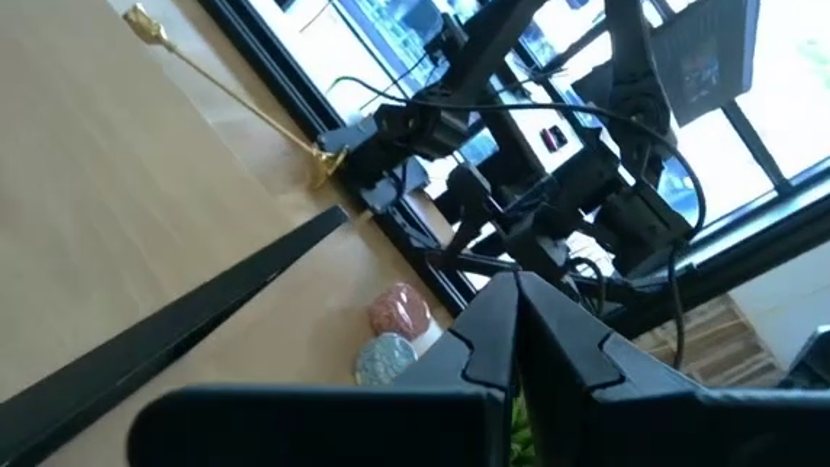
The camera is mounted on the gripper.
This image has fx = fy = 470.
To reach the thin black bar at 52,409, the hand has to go left.
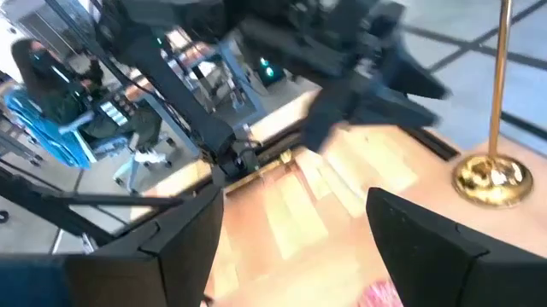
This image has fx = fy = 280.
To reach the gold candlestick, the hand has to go right.
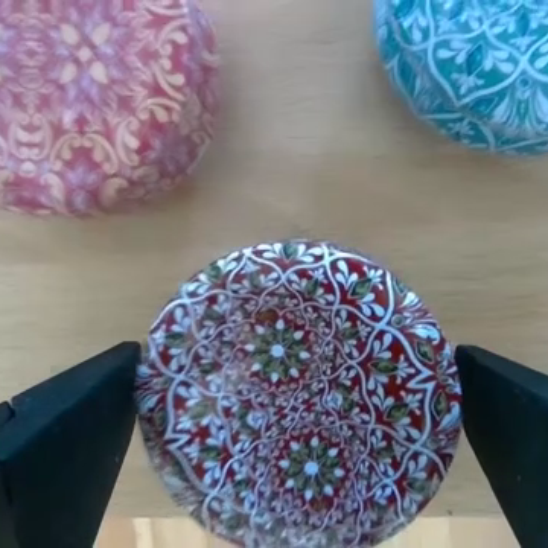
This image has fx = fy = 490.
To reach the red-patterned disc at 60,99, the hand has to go left.
